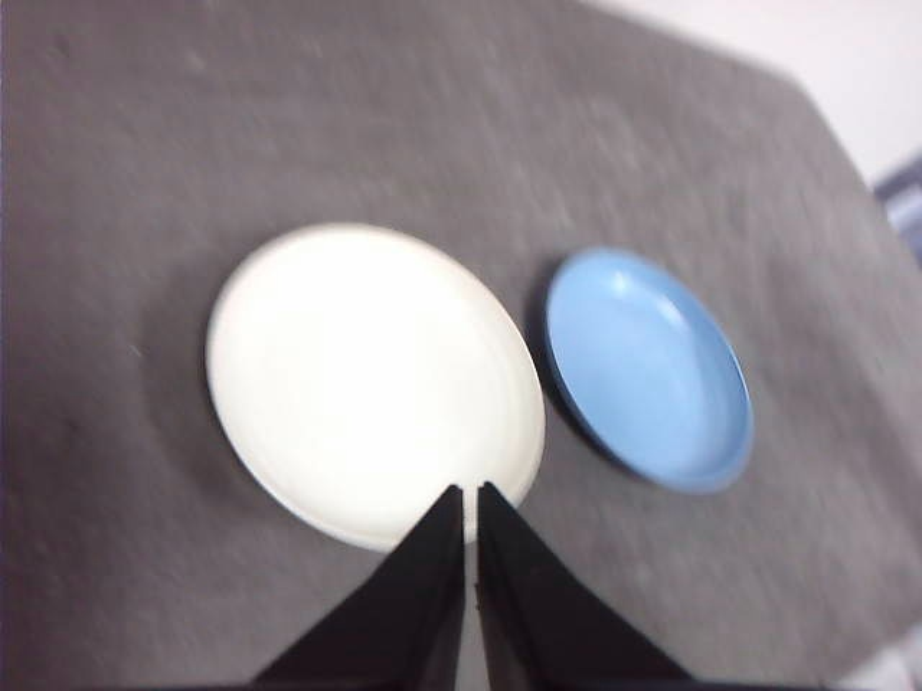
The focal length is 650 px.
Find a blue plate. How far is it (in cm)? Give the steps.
Location: (644, 363)
Edges: (563, 265), (734, 479)
Apparent size = sqrt((734 - 563)^2 + (479 - 265)^2) = 274 px
True size: about 20.2 cm
Depth = focal length * true size / apparent size = 650 * 20.2 / 274 = 47.9 cm
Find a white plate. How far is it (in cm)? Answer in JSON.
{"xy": [372, 380], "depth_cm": 38.6}
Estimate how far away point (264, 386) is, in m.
0.348
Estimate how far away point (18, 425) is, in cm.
28.8
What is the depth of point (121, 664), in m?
0.267
